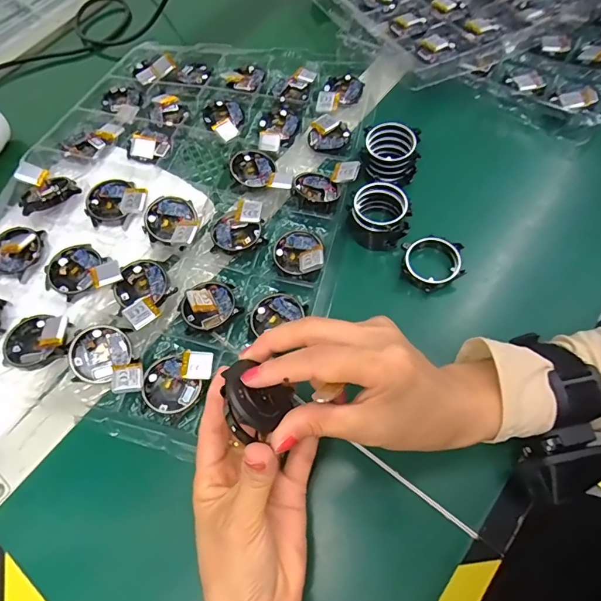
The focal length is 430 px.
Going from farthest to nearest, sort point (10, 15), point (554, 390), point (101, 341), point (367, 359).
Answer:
1. point (10, 15)
2. point (101, 341)
3. point (554, 390)
4. point (367, 359)

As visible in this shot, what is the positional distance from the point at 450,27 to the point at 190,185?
32.2cm

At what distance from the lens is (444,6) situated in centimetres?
47.9

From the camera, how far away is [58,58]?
0.573 metres

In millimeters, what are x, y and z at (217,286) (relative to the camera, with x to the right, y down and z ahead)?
(-70, -12, 364)

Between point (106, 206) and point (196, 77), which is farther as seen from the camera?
point (196, 77)

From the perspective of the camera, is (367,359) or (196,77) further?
(196,77)

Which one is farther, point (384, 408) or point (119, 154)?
point (119, 154)

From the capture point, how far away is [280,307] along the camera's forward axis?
0.358 meters

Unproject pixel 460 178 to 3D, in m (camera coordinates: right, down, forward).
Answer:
(0.207, -0.158, 0.555)

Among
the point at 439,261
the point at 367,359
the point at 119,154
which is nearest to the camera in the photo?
the point at 367,359

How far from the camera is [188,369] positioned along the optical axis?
327mm

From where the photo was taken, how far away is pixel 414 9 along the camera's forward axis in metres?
0.492

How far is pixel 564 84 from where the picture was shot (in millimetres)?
439

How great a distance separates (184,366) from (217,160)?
215 millimetres

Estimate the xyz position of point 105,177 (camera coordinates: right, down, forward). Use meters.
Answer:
(-0.181, -0.114, 0.399)

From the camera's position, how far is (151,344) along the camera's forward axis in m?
0.345

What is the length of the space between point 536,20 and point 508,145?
127 millimetres

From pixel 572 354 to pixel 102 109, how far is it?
495 millimetres

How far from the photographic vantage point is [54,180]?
15.57 inches

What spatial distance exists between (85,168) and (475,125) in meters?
0.408

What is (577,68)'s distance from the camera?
44.8 cm

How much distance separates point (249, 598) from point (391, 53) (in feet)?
1.603
